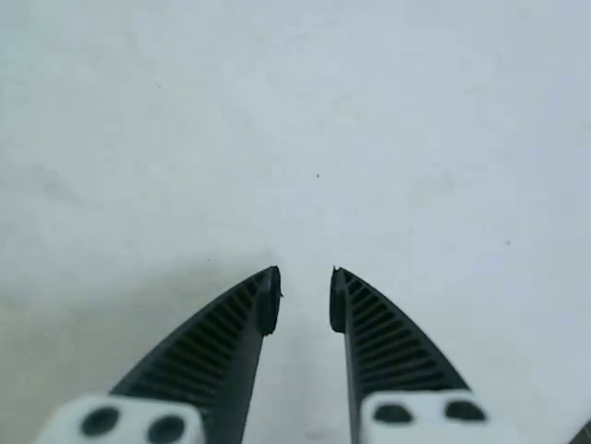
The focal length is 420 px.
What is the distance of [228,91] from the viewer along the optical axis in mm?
152

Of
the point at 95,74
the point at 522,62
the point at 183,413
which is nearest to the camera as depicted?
the point at 183,413

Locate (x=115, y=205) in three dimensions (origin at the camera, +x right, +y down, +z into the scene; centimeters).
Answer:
(-6.4, -0.6, 14.2)

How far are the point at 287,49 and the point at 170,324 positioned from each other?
11.0 centimetres

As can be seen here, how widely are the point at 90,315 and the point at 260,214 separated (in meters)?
0.07

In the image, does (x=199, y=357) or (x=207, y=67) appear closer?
(x=199, y=357)

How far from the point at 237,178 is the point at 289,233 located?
1.13 inches

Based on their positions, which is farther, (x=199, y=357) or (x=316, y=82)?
(x=316, y=82)

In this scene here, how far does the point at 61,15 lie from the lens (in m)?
0.14

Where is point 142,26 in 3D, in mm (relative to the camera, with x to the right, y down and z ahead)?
(-55, -67, 144)

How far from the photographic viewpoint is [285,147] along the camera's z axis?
0.521 ft

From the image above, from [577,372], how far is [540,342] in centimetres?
2.8

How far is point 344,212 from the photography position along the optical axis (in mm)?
166

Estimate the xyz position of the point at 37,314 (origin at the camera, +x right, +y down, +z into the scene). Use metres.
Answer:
(-0.087, 0.030, 0.137)

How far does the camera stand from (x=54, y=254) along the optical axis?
0.452ft

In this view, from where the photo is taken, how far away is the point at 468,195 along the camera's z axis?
18.3 centimetres

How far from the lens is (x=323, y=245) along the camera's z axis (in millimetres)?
164

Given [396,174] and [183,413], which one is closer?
[183,413]

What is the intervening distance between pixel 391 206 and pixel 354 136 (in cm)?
3.3

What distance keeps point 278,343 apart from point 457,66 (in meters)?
0.14

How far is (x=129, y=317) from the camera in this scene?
0.14m

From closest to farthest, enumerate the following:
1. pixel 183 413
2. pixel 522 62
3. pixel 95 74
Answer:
1. pixel 183 413
2. pixel 95 74
3. pixel 522 62

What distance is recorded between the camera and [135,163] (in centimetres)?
14.3
